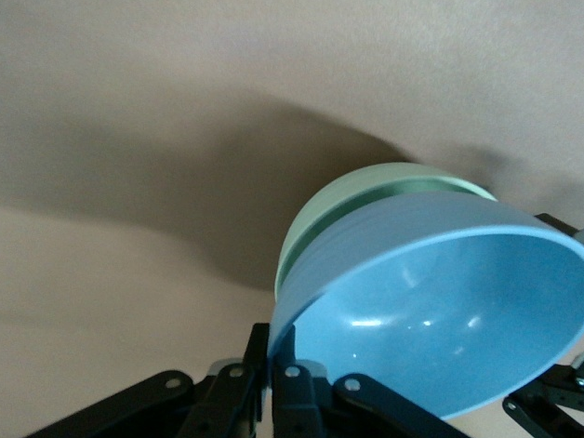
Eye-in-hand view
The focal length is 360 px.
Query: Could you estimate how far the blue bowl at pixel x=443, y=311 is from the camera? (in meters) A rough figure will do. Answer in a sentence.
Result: Its depth is about 0.18 m.
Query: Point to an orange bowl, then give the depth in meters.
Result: There isn't an orange bowl in this view.
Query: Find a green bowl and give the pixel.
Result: x=353, y=194
